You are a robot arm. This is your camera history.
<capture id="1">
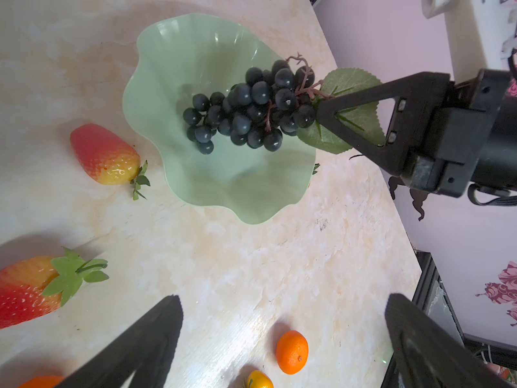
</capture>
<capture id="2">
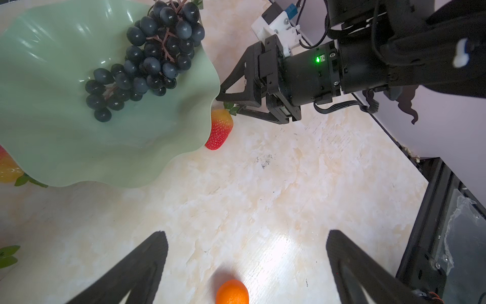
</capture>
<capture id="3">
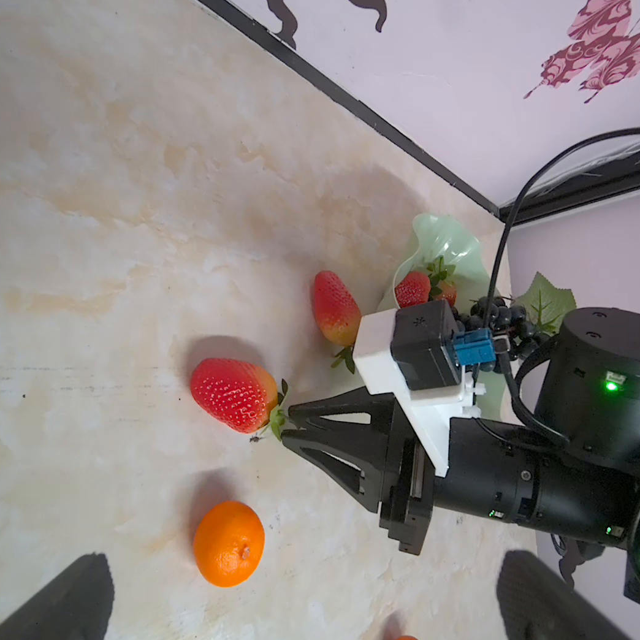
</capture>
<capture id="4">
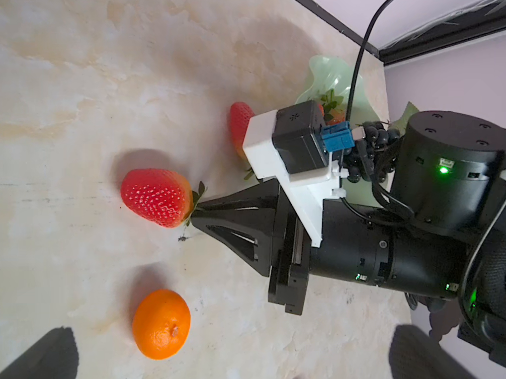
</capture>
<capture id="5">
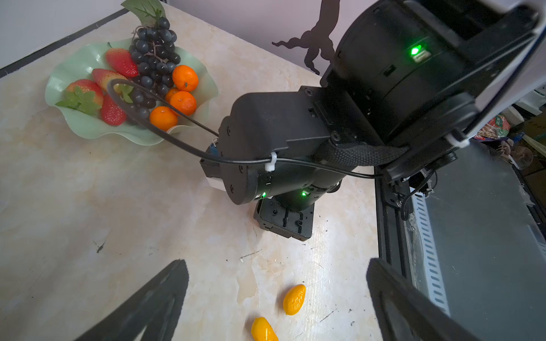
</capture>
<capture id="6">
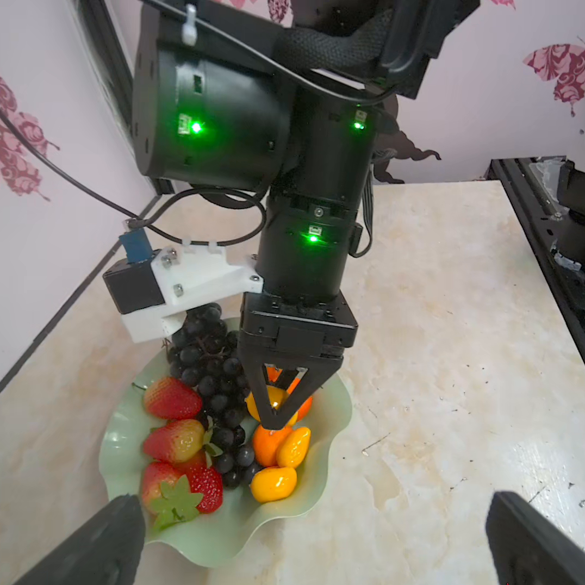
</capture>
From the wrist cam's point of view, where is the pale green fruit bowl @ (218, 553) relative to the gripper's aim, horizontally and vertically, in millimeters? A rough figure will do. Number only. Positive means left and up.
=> [66, -183]
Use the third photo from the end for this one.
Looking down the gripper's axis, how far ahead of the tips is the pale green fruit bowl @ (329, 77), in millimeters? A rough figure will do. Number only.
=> 354
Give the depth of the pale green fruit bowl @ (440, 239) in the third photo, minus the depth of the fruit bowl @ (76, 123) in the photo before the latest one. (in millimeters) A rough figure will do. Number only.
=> 165
